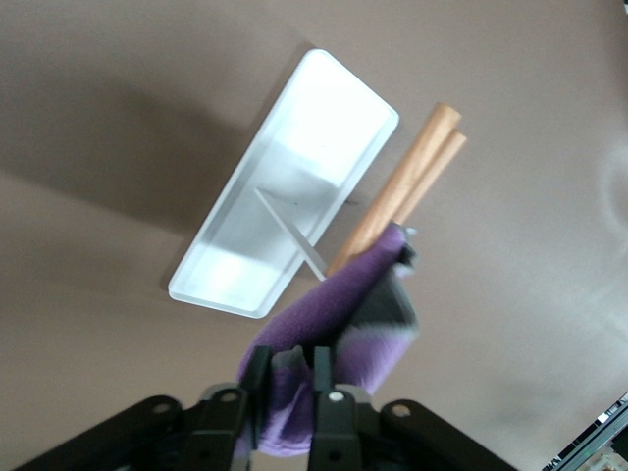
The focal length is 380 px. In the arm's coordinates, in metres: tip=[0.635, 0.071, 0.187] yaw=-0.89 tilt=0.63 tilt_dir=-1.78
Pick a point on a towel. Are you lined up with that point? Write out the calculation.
Towel: at (343, 324)
Where the gripper would land if it went straight down: (293, 383)
Offset right in the picture ≈ 0.035 m
Offset up in the picture ≈ 0.004 m
Picture right, in the arm's axes = (cos(yaw), sin(yaw)) = (cos(-0.89), sin(-0.89)) = (0.629, -0.777)
Picture up, in the arm's axes = (-sin(yaw), cos(yaw)) = (0.777, 0.629)
Move = offset right × picture right + offset up × picture up = 0.035 × (0.629, -0.777) + 0.004 × (0.777, 0.629) = (0.025, -0.025) m
New position = tip + move = (0.635, 0.071) + (0.025, -0.025) = (0.660, 0.046) m
Distance to move = √(0.025² + (-0.025)²) = 0.035 m
Lined up (within 0.02 m)? 0.035 ≥ 0.02, so no
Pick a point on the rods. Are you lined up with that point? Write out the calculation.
Rods: at (403, 186)
Where the gripper would land if it went straight down: (293, 383)
Offset right in the picture ≈ 0.097 m
Offset up in the picture ≈ 0.048 m
Picture right, in the arm's axes = (cos(yaw), sin(yaw)) = (cos(-0.89), sin(-0.89)) = (0.629, -0.777)
Picture up, in the arm's axes = (-sin(yaw), cos(yaw)) = (0.777, 0.629)
Move = offset right × picture right + offset up × picture up = 0.097 × (0.629, -0.777) + 0.048 × (0.777, 0.629) = (0.098, -0.045) m
New position = tip + move = (0.635, 0.071) + (0.098, -0.045) = (0.733, 0.026) m
Distance to move = √(0.098² + (-0.045)²) = 0.108 m
Lined up (within 0.02 m)? 0.108 ≥ 0.02, so no
